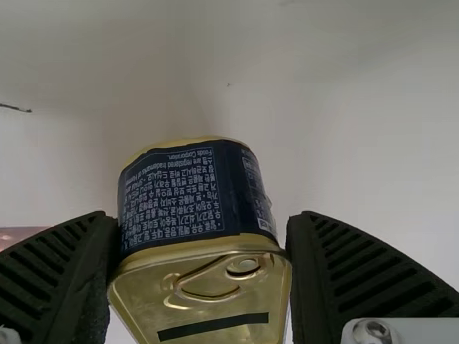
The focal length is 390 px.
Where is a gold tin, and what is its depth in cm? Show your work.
Pixel: (199, 304)
Edge pixels: (120, 255), (285, 255)
Span in pixels = 285 - 120 = 165 px
Actual span ~ 4.8 cm
Distance = focal length * actual span / span in pixels = 390 * 4.8 / 165 = 11.3 cm
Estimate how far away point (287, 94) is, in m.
0.19
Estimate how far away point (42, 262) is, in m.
0.10
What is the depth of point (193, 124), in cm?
18.1
